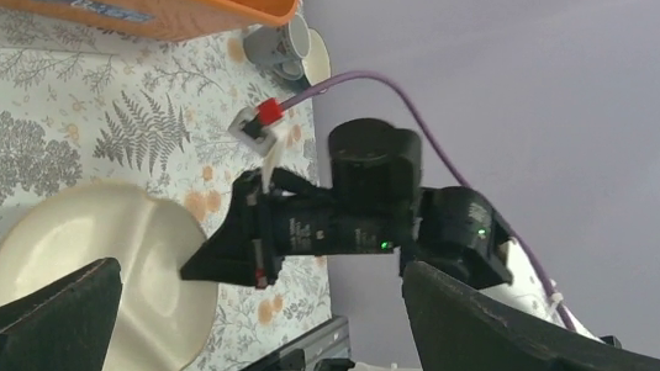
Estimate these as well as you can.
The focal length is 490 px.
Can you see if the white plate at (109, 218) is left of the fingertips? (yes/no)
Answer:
yes
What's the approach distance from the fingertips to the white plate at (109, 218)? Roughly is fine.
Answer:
0.18 m
